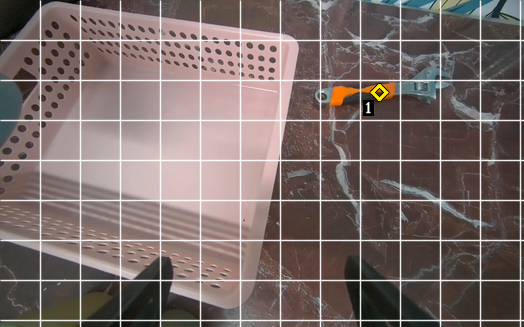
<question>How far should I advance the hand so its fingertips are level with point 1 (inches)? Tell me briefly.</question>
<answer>Close to 8.7 in.</answer>
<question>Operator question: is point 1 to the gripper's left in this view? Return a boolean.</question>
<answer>false</answer>
